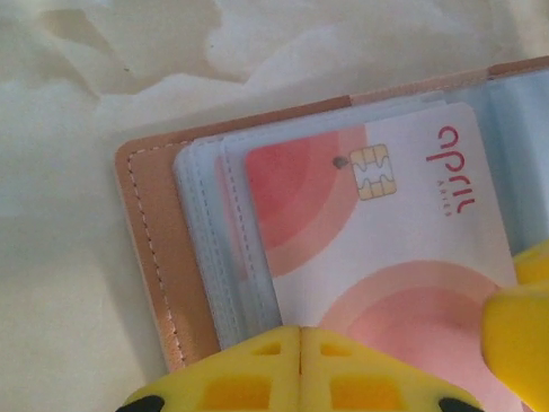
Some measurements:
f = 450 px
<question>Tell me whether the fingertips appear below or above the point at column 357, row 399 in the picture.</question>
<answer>In the picture, the fingertips are above the point at column 357, row 399.</answer>
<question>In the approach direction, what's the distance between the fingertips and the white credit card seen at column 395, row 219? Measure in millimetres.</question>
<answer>The white credit card seen at column 395, row 219: 16 millimetres.</answer>
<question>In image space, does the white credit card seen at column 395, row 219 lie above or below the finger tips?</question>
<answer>In the image, the white credit card seen at column 395, row 219 is above the finger tips.</answer>
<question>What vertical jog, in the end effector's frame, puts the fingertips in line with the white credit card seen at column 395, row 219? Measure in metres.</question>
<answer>It's 0.023 metres up in the gripper's frame.</answer>
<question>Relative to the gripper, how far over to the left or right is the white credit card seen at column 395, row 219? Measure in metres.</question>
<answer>0.021 metres right, more or less.</answer>
